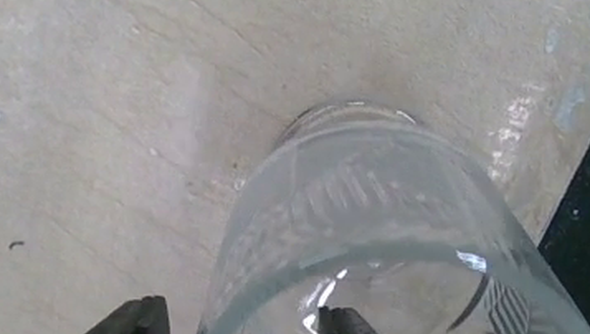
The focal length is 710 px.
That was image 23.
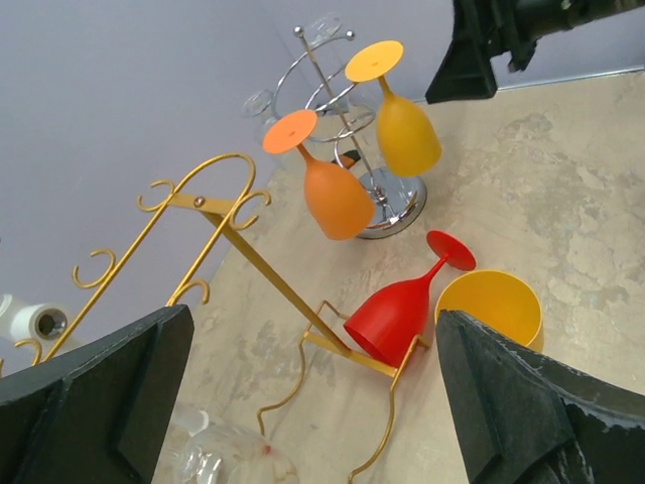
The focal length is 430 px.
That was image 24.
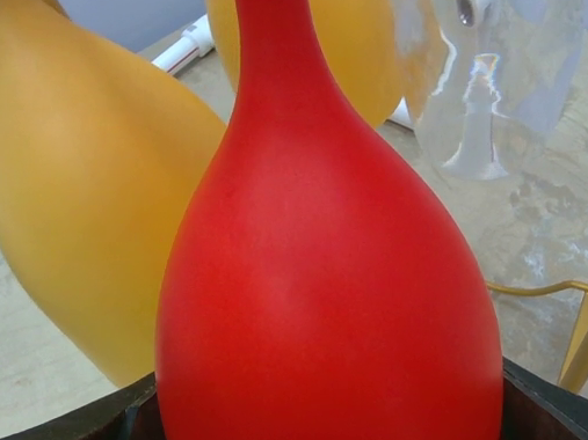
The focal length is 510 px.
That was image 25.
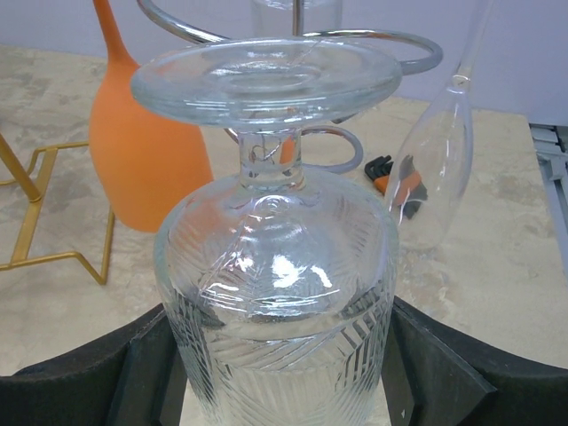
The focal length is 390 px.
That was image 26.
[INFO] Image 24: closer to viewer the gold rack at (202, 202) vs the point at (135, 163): gold rack at (202, 202)
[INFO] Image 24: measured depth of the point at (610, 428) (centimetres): 5.5
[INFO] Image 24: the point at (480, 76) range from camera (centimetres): 40.9
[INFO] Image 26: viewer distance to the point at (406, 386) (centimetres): 10.0
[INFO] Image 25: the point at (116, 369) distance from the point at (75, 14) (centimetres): 58.9
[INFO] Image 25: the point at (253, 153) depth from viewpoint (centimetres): 7.5
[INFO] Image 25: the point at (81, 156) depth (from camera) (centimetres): 12.6
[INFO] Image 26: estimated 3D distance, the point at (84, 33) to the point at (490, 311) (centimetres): 65.5
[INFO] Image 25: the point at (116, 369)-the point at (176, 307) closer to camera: point at (176, 307)
